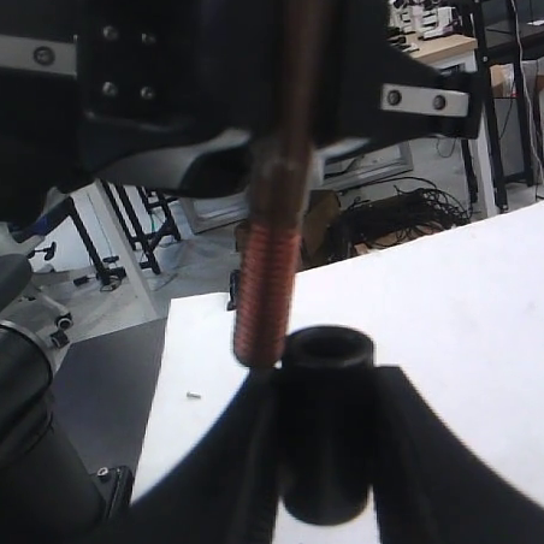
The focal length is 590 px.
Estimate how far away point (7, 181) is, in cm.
23.6
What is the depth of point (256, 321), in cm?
10.3
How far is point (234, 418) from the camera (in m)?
0.093
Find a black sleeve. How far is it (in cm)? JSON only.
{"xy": [325, 431], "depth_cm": 10.6}
